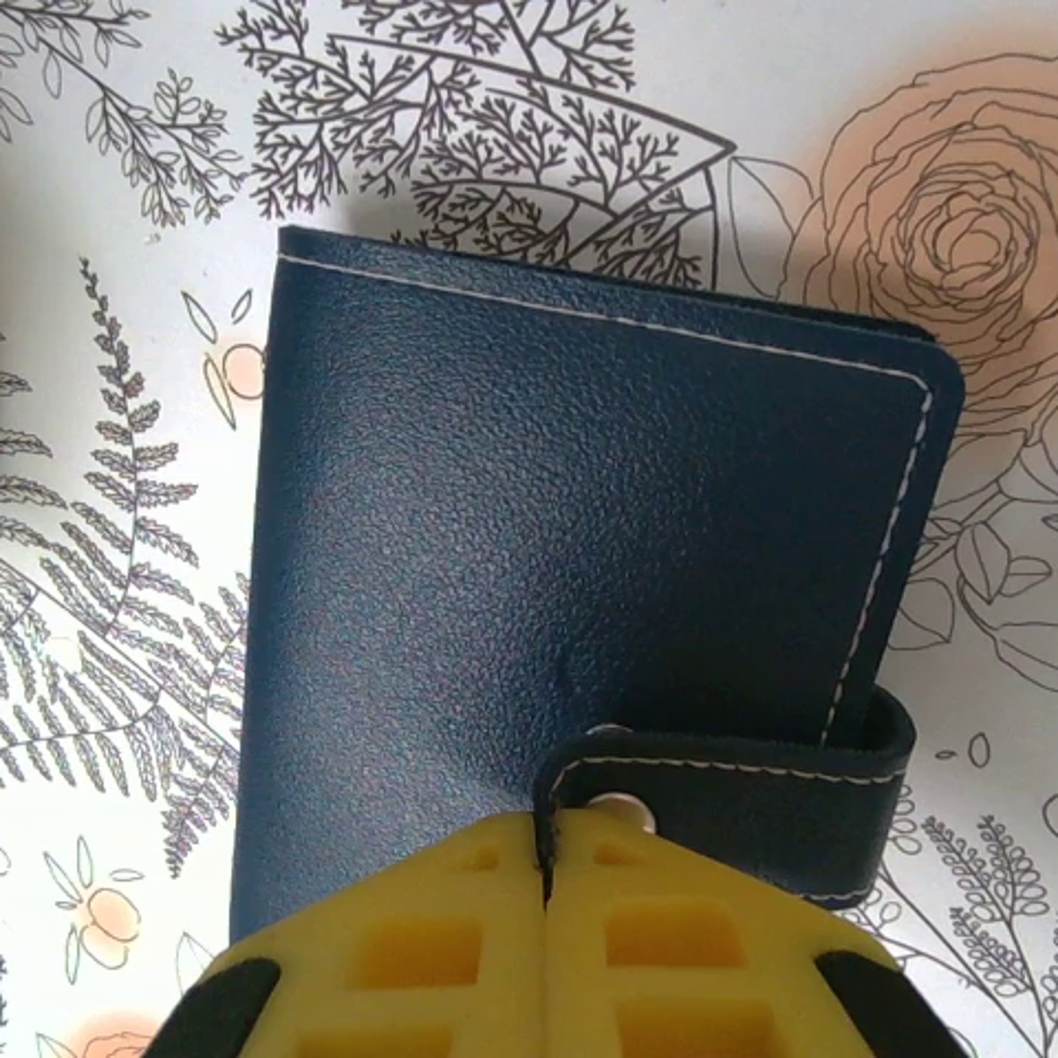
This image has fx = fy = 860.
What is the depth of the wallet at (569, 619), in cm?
9.9
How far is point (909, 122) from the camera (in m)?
0.09
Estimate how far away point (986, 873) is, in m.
0.11
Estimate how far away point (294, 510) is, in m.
0.10
